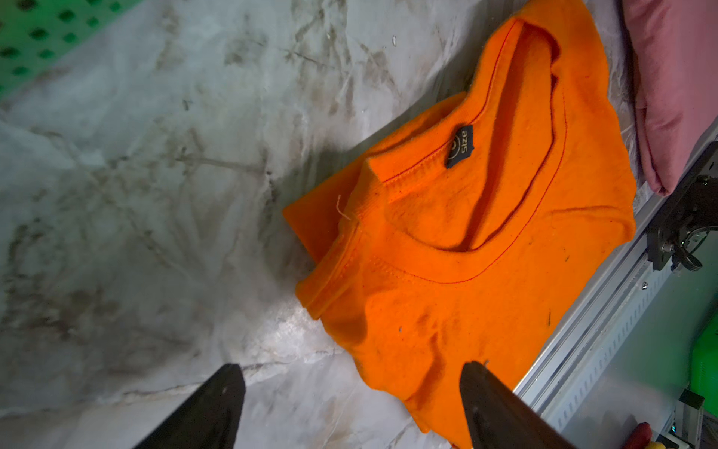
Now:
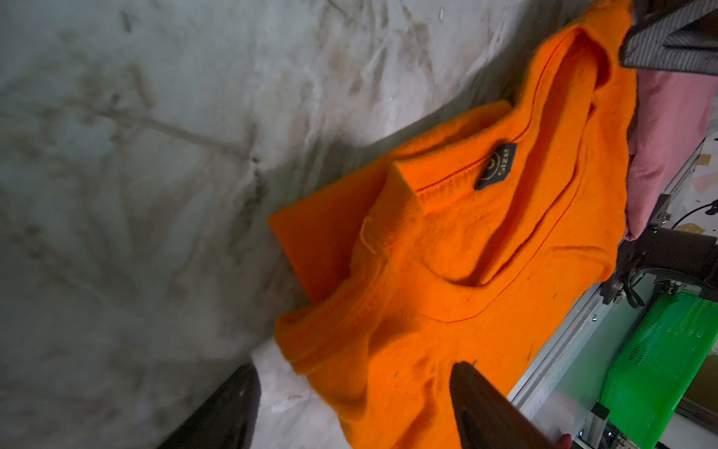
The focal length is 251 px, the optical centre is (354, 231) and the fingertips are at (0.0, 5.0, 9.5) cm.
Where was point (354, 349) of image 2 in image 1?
[349, 290]
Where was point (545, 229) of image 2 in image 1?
[537, 195]
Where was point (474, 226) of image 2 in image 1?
[453, 199]
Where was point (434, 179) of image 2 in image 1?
[407, 166]
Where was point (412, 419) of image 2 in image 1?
[424, 373]
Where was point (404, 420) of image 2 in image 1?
[415, 369]
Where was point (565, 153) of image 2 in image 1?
[533, 123]
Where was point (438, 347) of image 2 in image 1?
[437, 305]
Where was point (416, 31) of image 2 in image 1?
[374, 59]
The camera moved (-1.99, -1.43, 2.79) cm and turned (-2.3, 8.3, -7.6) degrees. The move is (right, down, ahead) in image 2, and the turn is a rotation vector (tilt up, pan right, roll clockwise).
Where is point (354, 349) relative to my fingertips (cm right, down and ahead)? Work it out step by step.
Match in image 1: (349, 290)
Lens distortion: small
With the camera's turn undone = (349, 290) rotated by (2.3, -8.3, 7.6) degrees = (305, 277)
Shift in y = 277 - 349 = -72 px
Pixels from centre = 277 - 231 = 46 px
Depth = (focal length * move down - pixels from centre * move ahead) / shift = (251 * (-1.43) - 46 * 2.79) / (-72) = (-358.93 - 128.34) / (-72) = -487.27 / (-72) = 6.8 cm
Right of the camera ≈ 0.0 cm
Down from the camera ≈ 3.0 cm
From the fingertips = (right, down, depth) - fingertips = (0.0, 3.0, 6.8) - (0.0, 5.0, 9.5) = (0.0, -2.0, -2.7) cm
Between the fingers? no
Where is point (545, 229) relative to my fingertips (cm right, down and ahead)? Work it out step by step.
Match in image 1: (537, 195)
Lens distortion: small
With the camera's turn undone = (537, 195) rotated by (2.3, -8.3, 7.6) degrees = (490, 209)
Shift in x = 490 - 545 = -55 px
Pixels from centre = 490 - 354 = 136 px
Depth = (focal length * move right - pixels from centre * move ahead) / shift = (251 * (-1.99) - 136 * 2.79) / (-55) = (-499.49 - 379.44) / (-55) = -878.93 / (-55) = 16.0 cm
Right of the camera = (x - centre x) * depth / focal length = (545 - 354) * 16.0 / 251 = 12.2 cm
Down from the camera = (y - centre y) * depth / focal length = (229 - 231) * 16.0 / 251 = -0.1 cm
From the fingertips = (right, down, depth) - fingertips = (12.2, -0.1, 16.0) - (0.0, 5.0, 9.5) = (12.2, -5.1, 6.5) cm
Between the fingers? no
